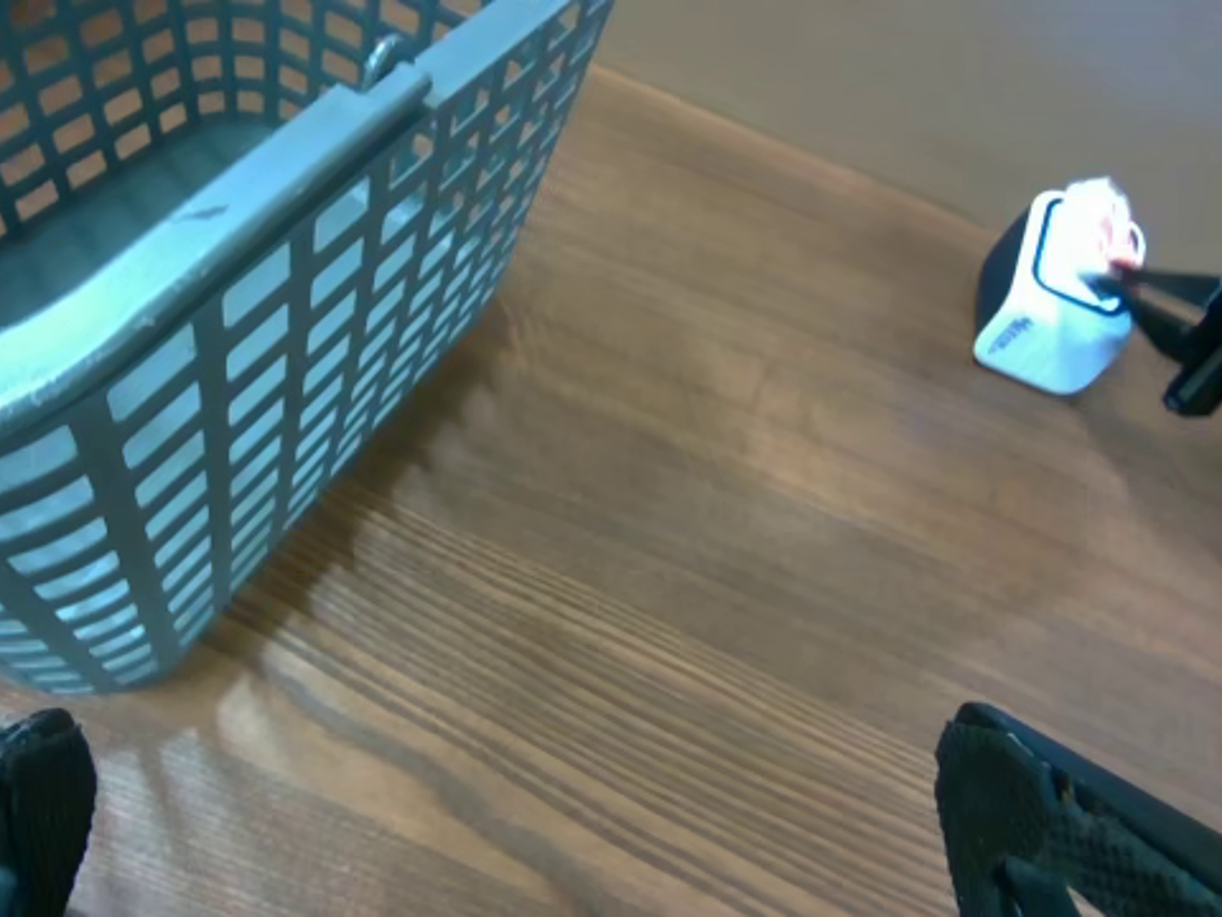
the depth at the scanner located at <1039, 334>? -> Approximately 580 mm
